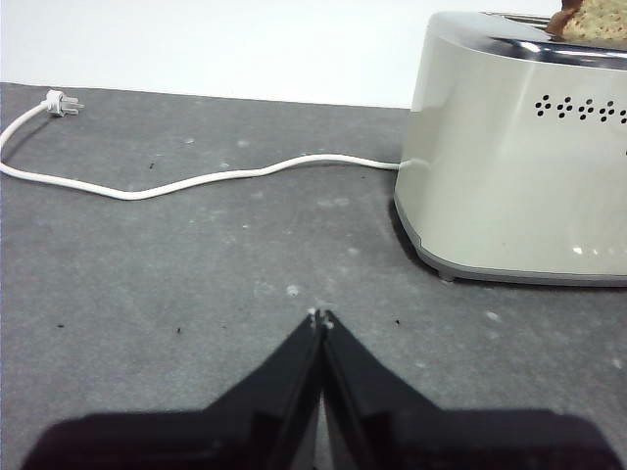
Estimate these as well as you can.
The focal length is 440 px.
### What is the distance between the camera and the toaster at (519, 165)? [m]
0.285 meters

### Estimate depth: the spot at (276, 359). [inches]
3.9 inches

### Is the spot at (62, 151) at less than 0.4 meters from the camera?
no

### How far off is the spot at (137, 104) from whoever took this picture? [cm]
66.4 centimeters

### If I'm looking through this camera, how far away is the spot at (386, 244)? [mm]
395 millimeters

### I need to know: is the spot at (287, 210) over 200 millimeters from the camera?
yes

